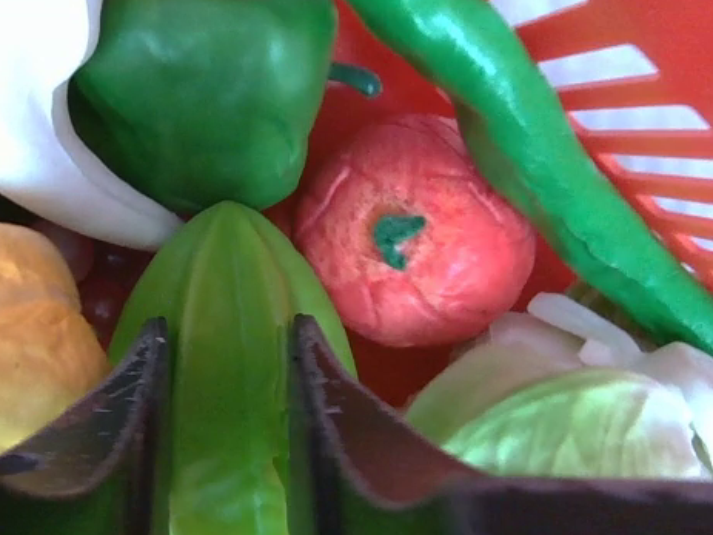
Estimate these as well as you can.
depth from camera for the pale cabbage @ x=570, y=423 Answer: 14.4 centimetres
How do the red tomato @ x=408, y=230 and the green pepper @ x=210, y=45 compare, which is closer to the camera? Answer: The green pepper
What's the distance between the green pepper @ x=210, y=45 and the green ridged fruit @ x=233, y=252? Answer: 4.2 centimetres
Can you tell how far the long green chili @ x=525, y=153 is from the camera? Answer: 14.5 centimetres
What depth would a depth sensor at the camera report for the spot at pixel x=390, y=133? Answer: 16.7 centimetres
Please tell me whether the green ridged fruit @ x=233, y=252 or the spot at pixel x=378, y=247 is farther from the camera. Answer: The spot at pixel x=378, y=247
